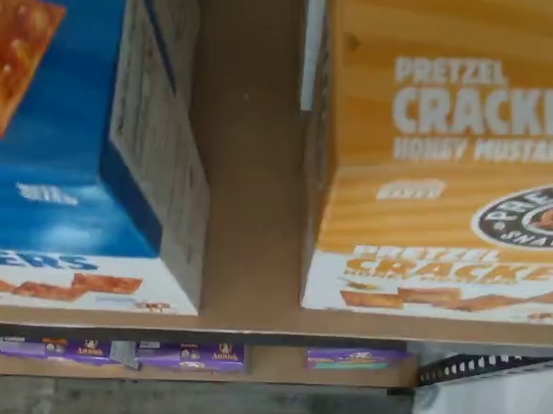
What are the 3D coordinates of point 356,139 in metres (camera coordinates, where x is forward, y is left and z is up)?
(0.135, -0.018, 0.015)

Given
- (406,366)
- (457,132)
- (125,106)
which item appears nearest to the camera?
(457,132)

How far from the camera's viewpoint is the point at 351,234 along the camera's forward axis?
19.0 cm

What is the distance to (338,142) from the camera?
0.443 feet

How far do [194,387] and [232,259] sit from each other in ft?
2.410

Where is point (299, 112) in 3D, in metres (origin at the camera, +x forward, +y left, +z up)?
(0.378, -0.014, 0.059)

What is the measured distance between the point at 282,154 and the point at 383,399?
0.761 metres

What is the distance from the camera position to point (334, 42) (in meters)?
0.141

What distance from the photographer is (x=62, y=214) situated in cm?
16.8

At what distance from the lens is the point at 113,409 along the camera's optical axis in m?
1.007

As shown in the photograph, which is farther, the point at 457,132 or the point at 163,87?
the point at 163,87

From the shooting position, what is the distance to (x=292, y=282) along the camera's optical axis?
34.3 cm

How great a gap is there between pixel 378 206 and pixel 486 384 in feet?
2.889

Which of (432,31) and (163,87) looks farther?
(163,87)

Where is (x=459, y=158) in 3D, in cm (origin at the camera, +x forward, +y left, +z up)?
(13.5, -4.1, 1.1)

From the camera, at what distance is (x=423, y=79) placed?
137 mm

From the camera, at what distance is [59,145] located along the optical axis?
0.136m

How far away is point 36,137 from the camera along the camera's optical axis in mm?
136

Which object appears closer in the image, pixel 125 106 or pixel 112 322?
pixel 125 106

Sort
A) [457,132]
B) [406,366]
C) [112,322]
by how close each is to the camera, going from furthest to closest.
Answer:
[406,366] > [112,322] > [457,132]

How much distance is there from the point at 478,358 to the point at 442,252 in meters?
0.524

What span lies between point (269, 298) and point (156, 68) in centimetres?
18.1

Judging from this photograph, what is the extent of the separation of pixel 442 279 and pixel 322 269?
48 millimetres
